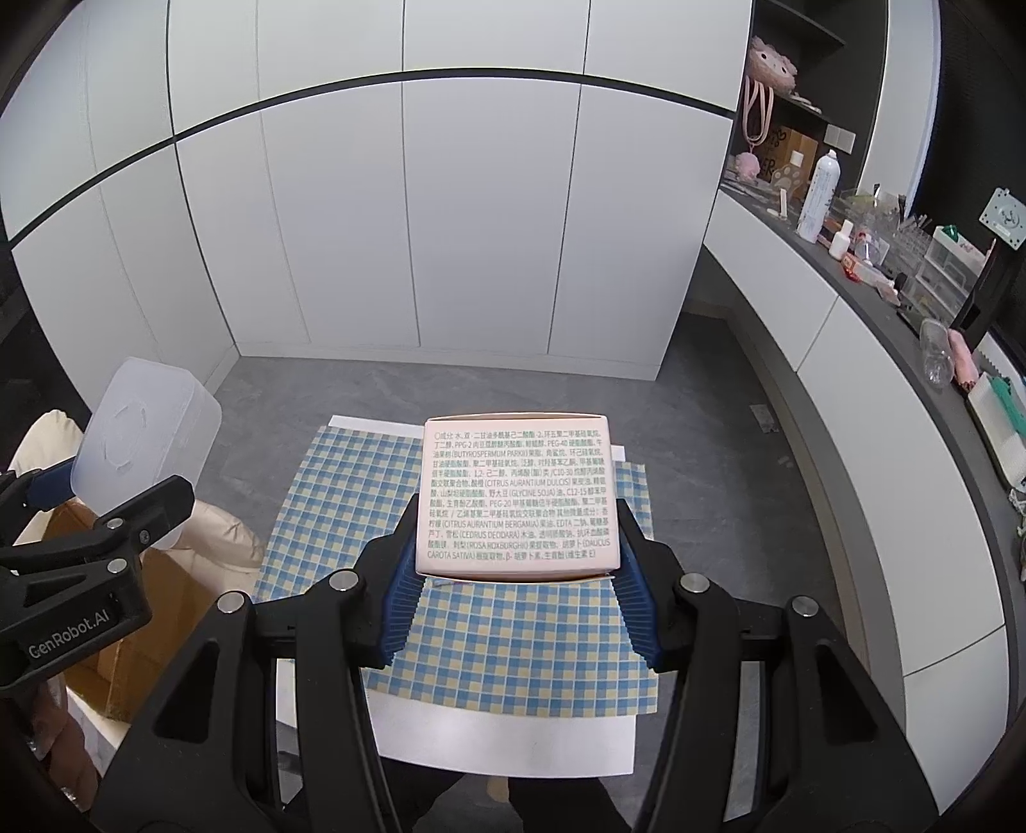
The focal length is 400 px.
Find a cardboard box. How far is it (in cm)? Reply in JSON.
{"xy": [518, 493], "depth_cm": 9.5}
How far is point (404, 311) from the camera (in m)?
1.31
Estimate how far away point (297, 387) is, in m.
1.36
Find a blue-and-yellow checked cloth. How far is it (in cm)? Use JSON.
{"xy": [507, 649], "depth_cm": 44.5}
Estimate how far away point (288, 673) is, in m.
0.38
